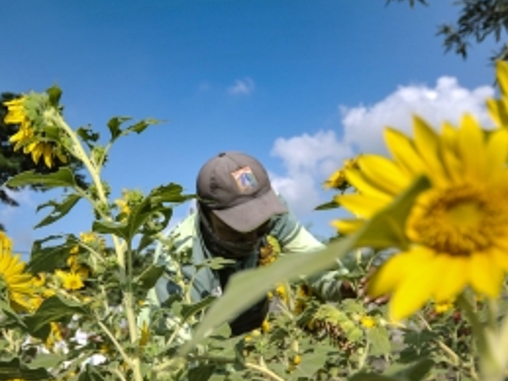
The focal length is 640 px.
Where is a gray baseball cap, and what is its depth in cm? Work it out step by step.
Pixel: (238, 191)
Edges: (204, 163), (271, 217)
Apparent size = sqrt((271 - 204)^2 + (217 - 163)^2) = 86 px
Real size ≈ 19.5 cm
Depth = focal length * real size / apparent size = 640 * 19.5 / 86 = 145.1 cm
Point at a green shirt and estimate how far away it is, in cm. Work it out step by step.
Pixel: (218, 277)
Edges: (161, 275), (336, 264)
Apparent size = sqrt((336 - 161)^2 + (275 - 264)^2) = 175 px
Real size ≈ 41.8 cm
Depth = focal length * real size / apparent size = 640 * 41.8 / 175 = 152.9 cm
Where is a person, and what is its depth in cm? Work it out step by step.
Pixel: (234, 236)
Edges: (197, 301), (267, 175)
Apparent size = sqrt((267 - 197)^2 + (301 - 175)^2) = 144 px
Real size ≈ 33.8 cm
Depth = focal length * real size / apparent size = 640 * 33.8 / 144 = 150.2 cm
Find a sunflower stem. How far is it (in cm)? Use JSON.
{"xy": [120, 262], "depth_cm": 91.1}
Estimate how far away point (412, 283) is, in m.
0.412
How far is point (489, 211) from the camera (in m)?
0.419
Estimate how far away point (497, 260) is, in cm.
41.2
